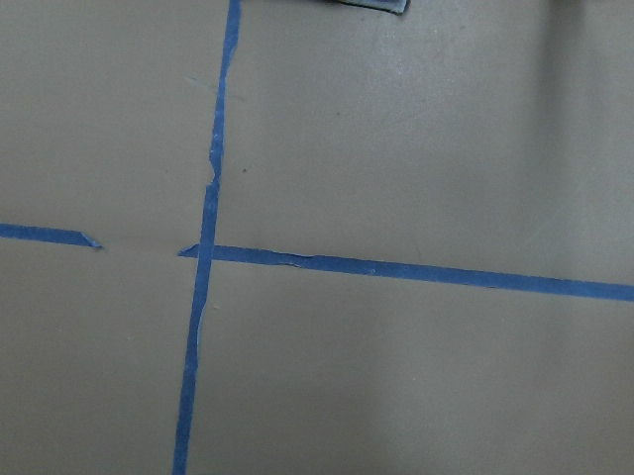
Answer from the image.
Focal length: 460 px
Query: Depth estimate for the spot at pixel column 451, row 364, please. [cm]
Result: Approx. 29.4 cm.
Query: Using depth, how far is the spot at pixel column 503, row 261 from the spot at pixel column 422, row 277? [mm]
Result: Approx. 52 mm.
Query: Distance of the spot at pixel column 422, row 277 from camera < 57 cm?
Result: Yes.
